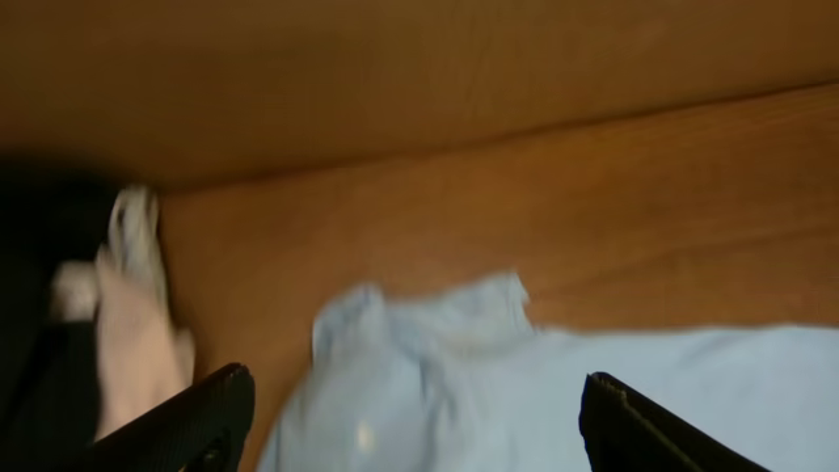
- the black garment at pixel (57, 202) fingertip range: 314 millimetres
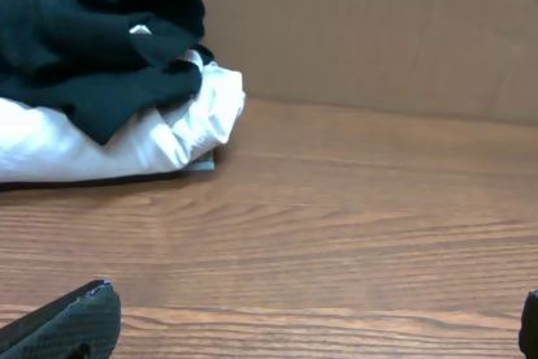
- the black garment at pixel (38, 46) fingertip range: 354 millimetres
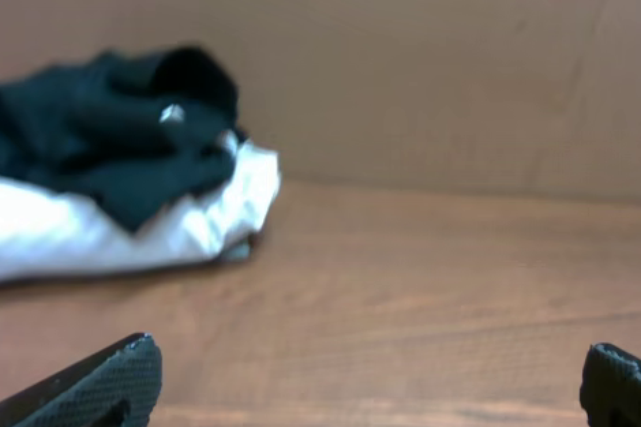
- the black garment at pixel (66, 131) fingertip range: 359 millimetres
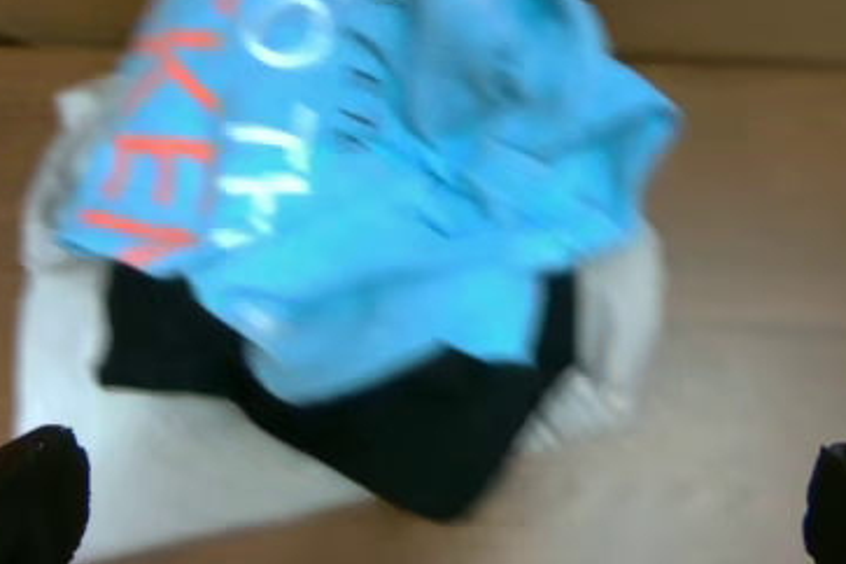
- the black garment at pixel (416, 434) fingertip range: 239 millimetres
